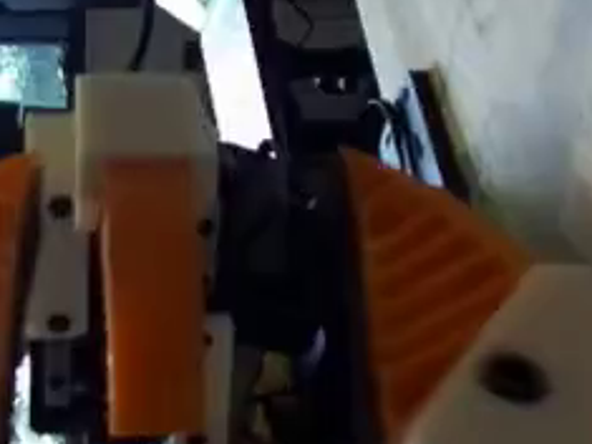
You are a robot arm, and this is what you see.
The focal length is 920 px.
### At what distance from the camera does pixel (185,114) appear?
Approximately 227 millimeters.

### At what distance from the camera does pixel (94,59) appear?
Approximately 2530 millimeters.

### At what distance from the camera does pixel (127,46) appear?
Approximately 2556 millimeters.

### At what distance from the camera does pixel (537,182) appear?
Approximately 385 millimeters.

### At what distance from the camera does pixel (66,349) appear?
Approximately 296 millimeters.

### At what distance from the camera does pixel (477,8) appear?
Approximately 433 millimeters.

